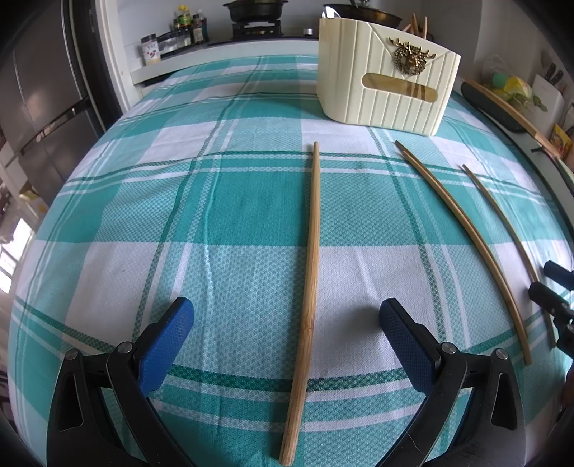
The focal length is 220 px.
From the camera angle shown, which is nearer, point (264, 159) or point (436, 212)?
point (436, 212)

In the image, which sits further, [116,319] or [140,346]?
[116,319]

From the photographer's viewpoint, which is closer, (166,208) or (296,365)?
(296,365)

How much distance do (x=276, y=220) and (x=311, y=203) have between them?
2.8cm

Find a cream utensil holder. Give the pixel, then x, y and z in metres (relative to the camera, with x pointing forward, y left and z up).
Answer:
(387, 75), at (0.165, -0.105, 0.167)

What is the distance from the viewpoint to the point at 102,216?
0.491ft

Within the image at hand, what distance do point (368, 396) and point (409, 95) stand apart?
272 millimetres

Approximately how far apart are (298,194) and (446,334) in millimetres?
136

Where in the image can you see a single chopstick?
[513, 233]

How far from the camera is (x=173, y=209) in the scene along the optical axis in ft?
0.49

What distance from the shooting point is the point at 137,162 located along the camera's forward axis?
0.19 m

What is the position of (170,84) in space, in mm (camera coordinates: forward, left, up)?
(387, 277, 370)

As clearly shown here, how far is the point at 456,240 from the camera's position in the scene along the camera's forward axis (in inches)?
5.21

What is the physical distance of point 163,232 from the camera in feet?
0.46

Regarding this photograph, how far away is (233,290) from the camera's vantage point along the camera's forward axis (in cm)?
11.7

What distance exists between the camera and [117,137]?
241 millimetres

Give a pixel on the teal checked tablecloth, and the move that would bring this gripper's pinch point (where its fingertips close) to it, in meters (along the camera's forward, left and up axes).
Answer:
[233, 215], offset (0.016, 0.035, 0.050)

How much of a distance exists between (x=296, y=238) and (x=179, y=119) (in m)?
0.24

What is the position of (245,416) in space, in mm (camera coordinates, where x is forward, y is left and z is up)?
(78, 19, -84)

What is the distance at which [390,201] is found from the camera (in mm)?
153
